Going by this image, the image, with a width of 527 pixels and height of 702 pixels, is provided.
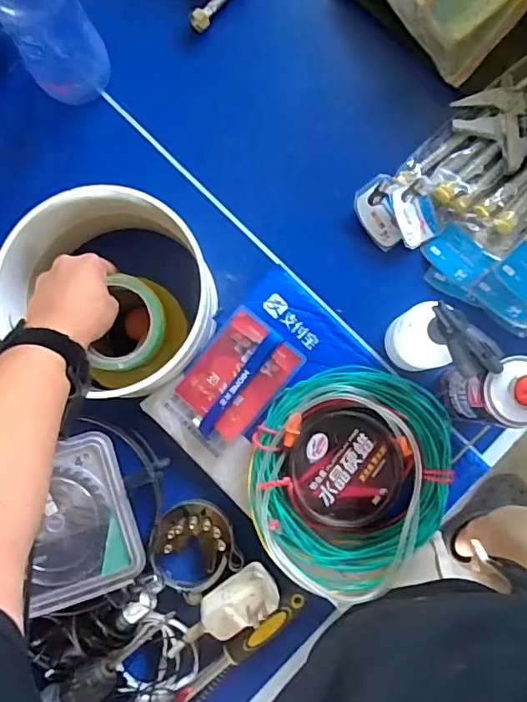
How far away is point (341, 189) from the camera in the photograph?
24.89 inches

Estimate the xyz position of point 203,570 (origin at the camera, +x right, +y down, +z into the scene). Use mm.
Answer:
(-70, 256, 613)

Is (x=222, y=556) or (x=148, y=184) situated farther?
(x=148, y=184)

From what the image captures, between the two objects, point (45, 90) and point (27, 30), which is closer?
point (27, 30)

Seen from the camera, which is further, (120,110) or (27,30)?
(120,110)

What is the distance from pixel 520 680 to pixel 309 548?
261 millimetres

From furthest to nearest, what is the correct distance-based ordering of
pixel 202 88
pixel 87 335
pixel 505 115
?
pixel 202 88 > pixel 505 115 > pixel 87 335

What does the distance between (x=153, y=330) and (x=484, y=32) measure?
1.717 feet

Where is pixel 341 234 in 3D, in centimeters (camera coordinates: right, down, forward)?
(9.4, -14.0, 63.5)

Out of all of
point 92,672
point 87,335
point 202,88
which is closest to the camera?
point 87,335

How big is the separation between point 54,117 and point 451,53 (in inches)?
18.98

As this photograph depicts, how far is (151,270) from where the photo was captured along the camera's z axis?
23.97 inches

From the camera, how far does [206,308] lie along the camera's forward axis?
608 millimetres

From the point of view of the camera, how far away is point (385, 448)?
1.858ft

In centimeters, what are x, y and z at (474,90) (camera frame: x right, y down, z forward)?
(25.8, -32.0, 64.5)

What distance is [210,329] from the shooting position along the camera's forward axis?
0.61 meters

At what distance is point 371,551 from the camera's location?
1.834ft

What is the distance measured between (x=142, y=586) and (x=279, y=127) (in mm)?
561

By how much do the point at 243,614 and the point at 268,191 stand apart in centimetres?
48.6

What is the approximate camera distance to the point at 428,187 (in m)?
0.61

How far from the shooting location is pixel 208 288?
616mm

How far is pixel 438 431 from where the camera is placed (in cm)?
56.9

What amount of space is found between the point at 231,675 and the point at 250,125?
2.153ft
